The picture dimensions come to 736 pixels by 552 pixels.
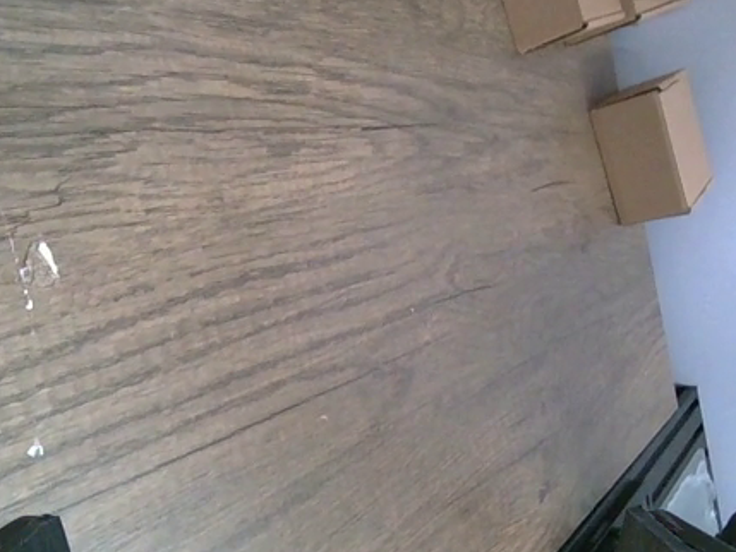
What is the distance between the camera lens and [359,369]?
33.4 cm

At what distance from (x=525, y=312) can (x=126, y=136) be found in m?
0.311

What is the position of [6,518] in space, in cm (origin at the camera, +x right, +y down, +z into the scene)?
(-11.2, 7.5, 19.9)

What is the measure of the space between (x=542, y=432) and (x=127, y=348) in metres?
0.325

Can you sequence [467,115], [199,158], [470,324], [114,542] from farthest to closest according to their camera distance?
[467,115] > [470,324] > [199,158] > [114,542]

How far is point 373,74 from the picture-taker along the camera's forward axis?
0.377 metres

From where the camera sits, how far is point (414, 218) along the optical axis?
1.276ft

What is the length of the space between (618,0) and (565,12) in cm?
7.3

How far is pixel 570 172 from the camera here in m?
0.568

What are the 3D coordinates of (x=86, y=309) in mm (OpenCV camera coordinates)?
(-98, 12, 230)

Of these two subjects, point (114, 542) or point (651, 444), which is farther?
point (651, 444)

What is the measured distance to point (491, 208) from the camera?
18.04 inches

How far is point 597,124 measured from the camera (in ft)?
2.016

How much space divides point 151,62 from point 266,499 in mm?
184

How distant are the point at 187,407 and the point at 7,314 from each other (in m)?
0.076

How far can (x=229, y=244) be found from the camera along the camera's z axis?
0.282 meters

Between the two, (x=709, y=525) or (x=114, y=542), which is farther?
(x=709, y=525)

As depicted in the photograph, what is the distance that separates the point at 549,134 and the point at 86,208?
40.3 centimetres

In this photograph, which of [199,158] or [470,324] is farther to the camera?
[470,324]

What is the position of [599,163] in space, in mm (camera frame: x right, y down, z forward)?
(208, -101, 619)

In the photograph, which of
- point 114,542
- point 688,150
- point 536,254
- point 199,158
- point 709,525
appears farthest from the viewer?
point 709,525

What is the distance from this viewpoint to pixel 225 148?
0.289 metres

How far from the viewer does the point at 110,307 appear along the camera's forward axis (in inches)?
9.33
